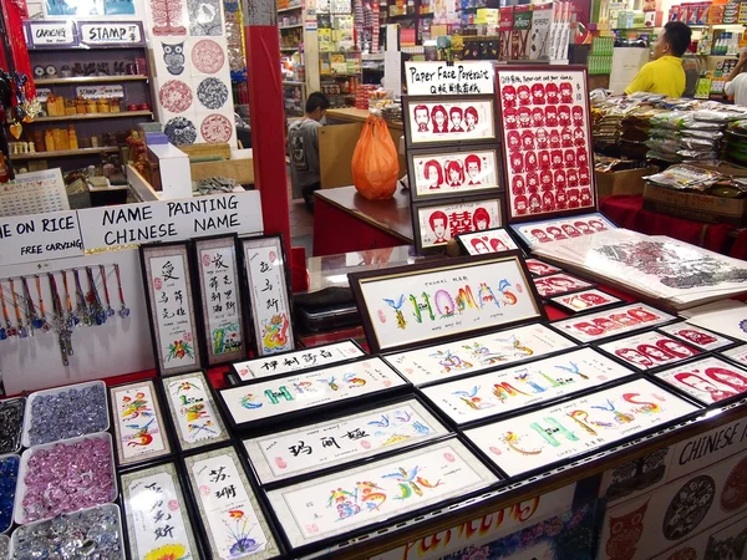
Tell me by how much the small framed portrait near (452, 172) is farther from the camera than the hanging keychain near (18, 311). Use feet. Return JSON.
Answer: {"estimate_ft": 2.8}
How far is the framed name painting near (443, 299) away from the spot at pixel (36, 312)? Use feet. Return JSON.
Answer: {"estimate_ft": 3.2}
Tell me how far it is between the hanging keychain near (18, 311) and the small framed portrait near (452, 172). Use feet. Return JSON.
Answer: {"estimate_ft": 4.6}
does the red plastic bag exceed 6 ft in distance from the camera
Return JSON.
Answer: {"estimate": true}
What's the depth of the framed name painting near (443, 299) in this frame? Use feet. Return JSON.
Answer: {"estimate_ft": 7.4}
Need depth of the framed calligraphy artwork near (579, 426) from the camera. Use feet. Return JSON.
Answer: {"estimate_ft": 6.3}
